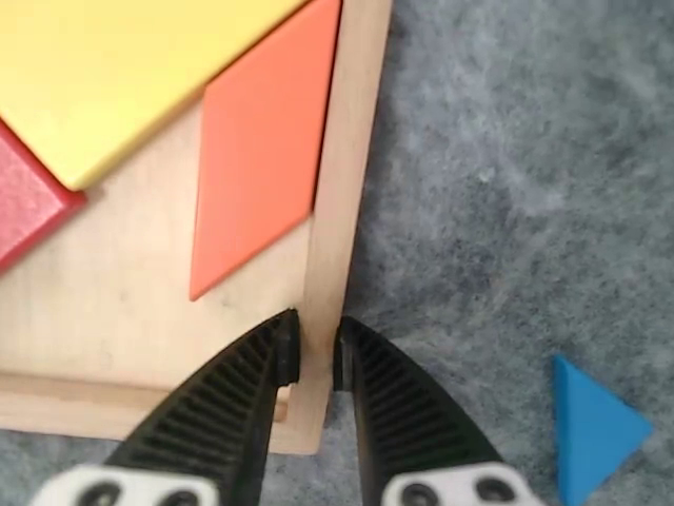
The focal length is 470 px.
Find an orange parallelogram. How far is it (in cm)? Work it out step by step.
Pixel: (263, 159)
Edge pixels: (202, 141), (319, 157)
Size in the image = sqrt((319 - 202)^2 + (157 - 141)^2) = 118 px
Actual size ≈ 2.7 cm
Distance = focal length * actual size / size in the image = 470 * 2.7 / 118 = 10.8 cm
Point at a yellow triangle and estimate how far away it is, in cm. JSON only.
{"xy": [126, 75], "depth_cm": 10.3}
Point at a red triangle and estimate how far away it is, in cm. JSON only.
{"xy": [26, 205], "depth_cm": 10.8}
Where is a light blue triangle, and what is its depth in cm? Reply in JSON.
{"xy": [590, 426], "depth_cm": 13.0}
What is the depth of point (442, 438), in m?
0.08
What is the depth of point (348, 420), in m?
0.13
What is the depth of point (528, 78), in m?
0.11
